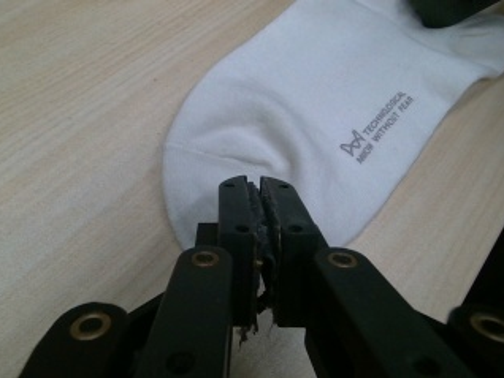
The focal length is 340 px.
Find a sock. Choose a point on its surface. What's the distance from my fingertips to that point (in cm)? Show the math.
Where the fingertips would meet: at (256, 209), depth: about 11.2 cm
Sock: at (314, 111), depth: about 13.4 cm
Ahead = object depth - fingertip depth = 13.4 - 11.2 = 2.2 cm
Right of the fingertips: about 2.5 cm
Down from the fingertips: about -3.7 cm
Straight-line distance = sqrt(ahead^2 + right^2 + down^2) = sqrt(2.2^2 + 2.5^2 + (-3.7)^2) = 5.0 cm
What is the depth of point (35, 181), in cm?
10.8
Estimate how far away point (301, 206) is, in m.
0.08
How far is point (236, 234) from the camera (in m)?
0.07
